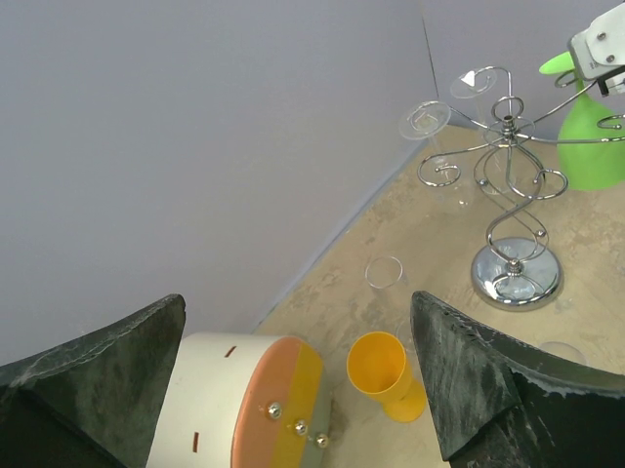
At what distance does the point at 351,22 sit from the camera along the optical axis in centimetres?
74.5

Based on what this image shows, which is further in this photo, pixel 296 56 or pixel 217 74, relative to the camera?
pixel 296 56

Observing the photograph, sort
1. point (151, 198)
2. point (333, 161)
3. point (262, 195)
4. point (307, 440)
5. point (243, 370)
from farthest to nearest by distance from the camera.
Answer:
point (333, 161), point (262, 195), point (151, 198), point (307, 440), point (243, 370)

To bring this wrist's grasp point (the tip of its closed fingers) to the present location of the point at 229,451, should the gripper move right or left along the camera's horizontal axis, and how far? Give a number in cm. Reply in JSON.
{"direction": "left", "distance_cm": 9.1}

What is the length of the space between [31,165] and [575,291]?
2.741 ft

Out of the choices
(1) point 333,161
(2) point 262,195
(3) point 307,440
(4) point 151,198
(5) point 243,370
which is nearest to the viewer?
(5) point 243,370

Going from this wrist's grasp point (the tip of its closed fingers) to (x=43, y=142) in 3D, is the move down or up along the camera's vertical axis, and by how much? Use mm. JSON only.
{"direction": "up", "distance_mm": 150}

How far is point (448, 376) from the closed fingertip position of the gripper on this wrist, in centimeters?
6.3

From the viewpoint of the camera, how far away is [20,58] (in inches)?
17.90

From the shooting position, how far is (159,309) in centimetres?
12.6

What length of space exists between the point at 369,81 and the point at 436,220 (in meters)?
0.338

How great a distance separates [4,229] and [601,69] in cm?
69.3

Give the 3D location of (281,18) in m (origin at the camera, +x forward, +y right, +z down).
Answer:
(0.649, -0.061, -0.378)

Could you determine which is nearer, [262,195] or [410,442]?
[410,442]

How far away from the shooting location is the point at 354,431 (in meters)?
0.620

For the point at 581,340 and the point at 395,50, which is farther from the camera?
the point at 395,50

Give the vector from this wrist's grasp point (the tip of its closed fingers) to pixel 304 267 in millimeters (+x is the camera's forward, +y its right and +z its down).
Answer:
(732, -22, 45)

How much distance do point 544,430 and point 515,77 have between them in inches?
36.57

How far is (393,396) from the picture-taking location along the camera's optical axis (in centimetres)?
50.0

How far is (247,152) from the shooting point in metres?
0.697

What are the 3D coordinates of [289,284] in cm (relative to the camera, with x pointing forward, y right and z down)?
(86.8, -6.3, 10.7)

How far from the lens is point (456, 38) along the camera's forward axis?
2.778ft

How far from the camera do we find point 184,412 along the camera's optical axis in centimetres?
47.4

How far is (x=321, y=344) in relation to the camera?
2.446 feet

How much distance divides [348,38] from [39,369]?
806mm

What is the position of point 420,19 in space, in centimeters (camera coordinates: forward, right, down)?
(86.4, 23.7, -50.2)

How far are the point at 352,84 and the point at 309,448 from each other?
0.685 meters
